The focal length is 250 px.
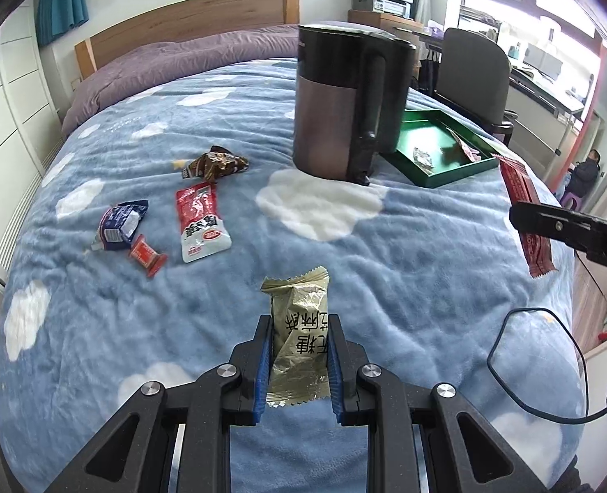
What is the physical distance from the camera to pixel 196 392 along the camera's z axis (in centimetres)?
6.3

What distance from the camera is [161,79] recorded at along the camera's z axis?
2.749 feet

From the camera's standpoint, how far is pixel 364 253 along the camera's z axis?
11.55 inches

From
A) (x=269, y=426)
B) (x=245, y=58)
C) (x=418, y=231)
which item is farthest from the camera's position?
(x=245, y=58)

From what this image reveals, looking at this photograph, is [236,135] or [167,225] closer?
[167,225]

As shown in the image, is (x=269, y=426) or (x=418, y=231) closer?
(x=269, y=426)

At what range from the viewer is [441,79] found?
98.7cm

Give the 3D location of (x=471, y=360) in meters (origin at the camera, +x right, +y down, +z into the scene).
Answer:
(0.180, 0.118, 0.204)

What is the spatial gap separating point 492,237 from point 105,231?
0.57 meters

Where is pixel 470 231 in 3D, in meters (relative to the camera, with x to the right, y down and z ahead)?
(0.242, -0.024, 0.309)

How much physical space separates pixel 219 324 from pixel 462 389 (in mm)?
262

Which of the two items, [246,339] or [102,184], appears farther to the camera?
[102,184]

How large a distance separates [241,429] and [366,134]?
1.207ft

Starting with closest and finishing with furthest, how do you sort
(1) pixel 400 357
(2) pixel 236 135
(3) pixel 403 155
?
1. (1) pixel 400 357
2. (3) pixel 403 155
3. (2) pixel 236 135

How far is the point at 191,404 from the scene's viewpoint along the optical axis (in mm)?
58

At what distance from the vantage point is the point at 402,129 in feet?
1.65

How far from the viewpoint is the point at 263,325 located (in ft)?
0.34

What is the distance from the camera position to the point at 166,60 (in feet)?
2.70

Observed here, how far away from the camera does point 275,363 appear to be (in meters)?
0.10

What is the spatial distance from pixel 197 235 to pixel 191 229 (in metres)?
0.01

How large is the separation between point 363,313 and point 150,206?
1.105ft

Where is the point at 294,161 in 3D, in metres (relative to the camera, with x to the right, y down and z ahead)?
(-0.014, -0.143, 0.406)
